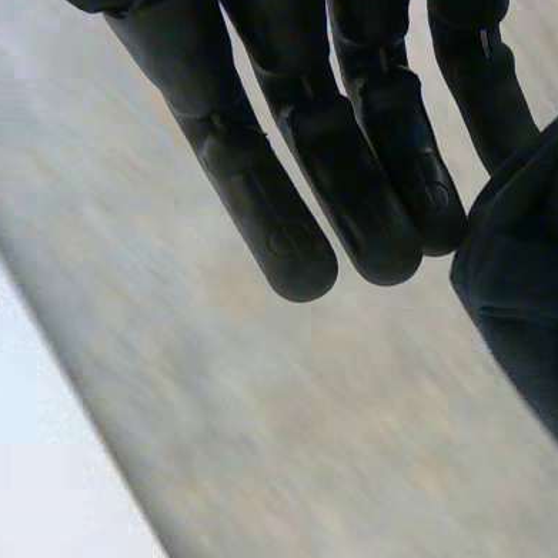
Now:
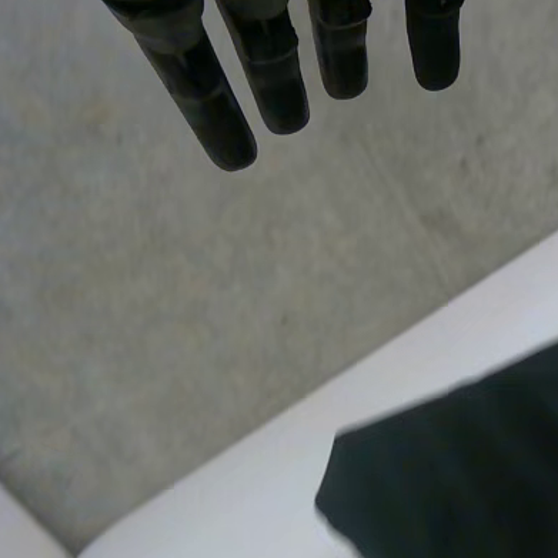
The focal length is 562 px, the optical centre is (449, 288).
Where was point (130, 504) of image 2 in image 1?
out of view
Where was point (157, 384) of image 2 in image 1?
[396, 543]
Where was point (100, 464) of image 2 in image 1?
out of view
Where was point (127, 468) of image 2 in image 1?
out of view
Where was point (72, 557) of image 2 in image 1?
out of view
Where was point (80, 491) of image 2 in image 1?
out of view
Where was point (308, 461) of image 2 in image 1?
out of view
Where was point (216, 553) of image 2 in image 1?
out of view
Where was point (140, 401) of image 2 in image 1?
out of view
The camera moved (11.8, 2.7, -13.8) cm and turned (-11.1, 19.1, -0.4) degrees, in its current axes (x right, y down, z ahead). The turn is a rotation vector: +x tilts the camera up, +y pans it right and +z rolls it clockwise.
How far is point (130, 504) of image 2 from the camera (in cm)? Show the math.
Same point in image 1: out of view, so can't triangulate
Depth by eye ≈ 68.6 cm
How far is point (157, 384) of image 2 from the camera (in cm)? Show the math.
Same point in image 1: (396, 543)
Lens distortion: small
With the camera's turn undone = (396, 543) rotated by (11.1, -19.1, 0.4) degrees = (202, 436)
Disparity in y = 436 − 384 = 52 px
Pixels from centre = 436 − 288 = 148 px
Depth = (focal length × move down − pixels from centre × move ahead) / disparity = (562 × 2.7 − 148 × (-13.8)) / 52 = (1517.4 − (-2042.4)) / 52 = 3559.8 / 52 = 68.5 cm
